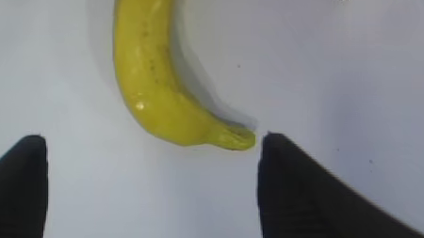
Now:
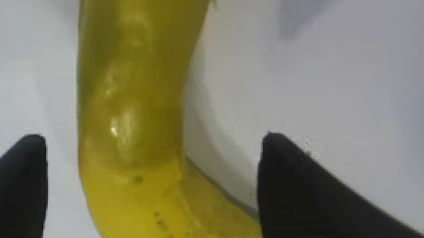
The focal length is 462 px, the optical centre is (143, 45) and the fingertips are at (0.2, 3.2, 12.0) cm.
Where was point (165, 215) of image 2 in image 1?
[155, 64]
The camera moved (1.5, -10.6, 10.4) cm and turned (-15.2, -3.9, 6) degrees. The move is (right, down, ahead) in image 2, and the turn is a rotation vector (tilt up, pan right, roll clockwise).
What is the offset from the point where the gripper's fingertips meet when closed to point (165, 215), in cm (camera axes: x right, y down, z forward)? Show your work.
Same point in image 1: (155, 64)
Lens distortion: small
With the camera's turn undone = (155, 64) rotated by (15.2, 3.9, -6) degrees = (183, -63)
Shift in y = -63 - 215 = -278 px
Pixels from centre = -63 - 45 = -108 px
Depth = (focal length × move down - pixels from centre × move ahead) / shift = (462 × (-10.6) - (-108) × 10.4) / (-278) = (-4897.2 - (-1123.2)) / (-278) = -3774 / (-278) = 13.6 cm
Right of the camera = (x - centre x) × depth / focal length = (165 - 143) × 13.6 / 462 = 0.6 cm
Down from the camera = (y - centre y) × depth / focal length = (215 - 45) × 13.6 / 462 = 5.0 cm
Offset = (right, down, depth) - fingertips = (0.6, 5.0, 13.6) - (0.2, 3.2, 12.0) = (0.4, 1.8, 1.6) cm
Between the fingers? no
